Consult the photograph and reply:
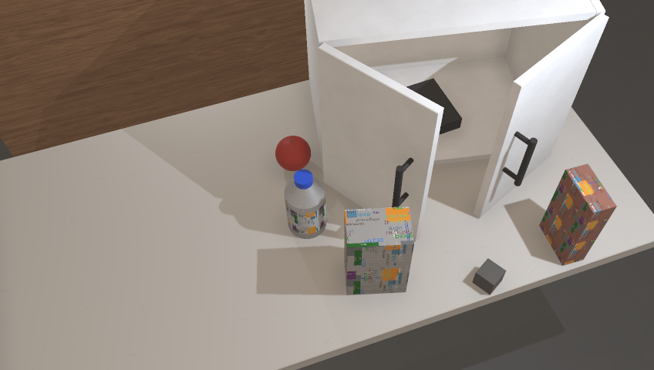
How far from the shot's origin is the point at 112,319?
1.019m

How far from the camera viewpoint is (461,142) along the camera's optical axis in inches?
47.02

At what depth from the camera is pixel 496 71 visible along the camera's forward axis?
1.300 m

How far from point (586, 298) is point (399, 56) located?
0.941m

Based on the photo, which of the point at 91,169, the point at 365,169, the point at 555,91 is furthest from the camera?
the point at 91,169

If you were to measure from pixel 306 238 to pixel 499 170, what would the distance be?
1.109 ft

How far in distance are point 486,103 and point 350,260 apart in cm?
49.6

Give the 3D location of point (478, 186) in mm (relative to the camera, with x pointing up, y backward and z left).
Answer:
(-3, -1152, -272)

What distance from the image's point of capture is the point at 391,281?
1001 mm

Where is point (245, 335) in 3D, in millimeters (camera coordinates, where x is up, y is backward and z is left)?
(-235, -998, 127)

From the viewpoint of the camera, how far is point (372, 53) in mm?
1267

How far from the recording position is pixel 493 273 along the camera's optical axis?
1013mm

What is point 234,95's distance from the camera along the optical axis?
1559 millimetres

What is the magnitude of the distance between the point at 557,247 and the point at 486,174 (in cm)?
17.8

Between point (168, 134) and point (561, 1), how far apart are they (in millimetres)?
737

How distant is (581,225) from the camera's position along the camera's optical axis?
96.4 cm

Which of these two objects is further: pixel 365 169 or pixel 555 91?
pixel 365 169

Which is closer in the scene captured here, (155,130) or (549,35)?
(549,35)

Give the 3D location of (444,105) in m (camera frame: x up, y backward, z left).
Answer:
(0.151, -1.212, -0.222)

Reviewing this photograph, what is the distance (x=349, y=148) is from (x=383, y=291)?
0.237m

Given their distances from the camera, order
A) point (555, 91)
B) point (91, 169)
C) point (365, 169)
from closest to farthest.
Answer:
point (555, 91) → point (365, 169) → point (91, 169)

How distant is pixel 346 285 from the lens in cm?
101.2

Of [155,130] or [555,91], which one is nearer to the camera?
[555,91]
